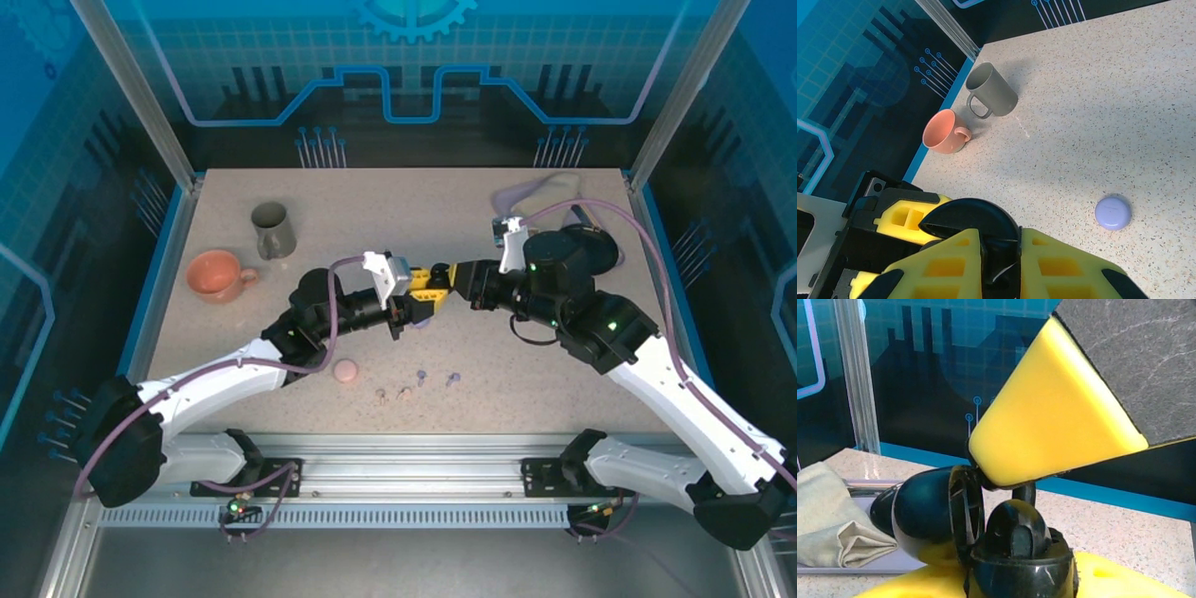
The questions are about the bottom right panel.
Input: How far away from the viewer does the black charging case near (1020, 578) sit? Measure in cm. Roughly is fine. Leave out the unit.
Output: 6
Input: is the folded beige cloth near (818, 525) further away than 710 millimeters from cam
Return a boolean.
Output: false
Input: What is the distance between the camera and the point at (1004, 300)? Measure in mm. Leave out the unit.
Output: 633
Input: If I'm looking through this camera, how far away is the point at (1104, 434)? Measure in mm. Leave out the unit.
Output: 76
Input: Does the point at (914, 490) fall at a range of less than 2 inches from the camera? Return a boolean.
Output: false
